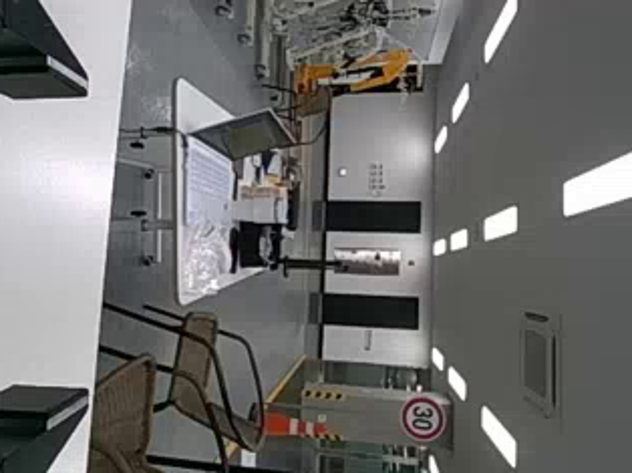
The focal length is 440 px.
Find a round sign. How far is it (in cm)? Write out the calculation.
Location: (423, 415)
Edges: (406, 402), (440, 436)
Size in pixels = √((440 - 406)² + (436 - 402)²) = 48 px
True size ≈ 48.4 cm
Distance = focal length × true size / size in pixels = 440 × 48.4 / 48 = 443.7 cm
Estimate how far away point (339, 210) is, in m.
10.517
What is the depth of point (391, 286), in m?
10.155
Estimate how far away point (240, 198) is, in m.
1.578
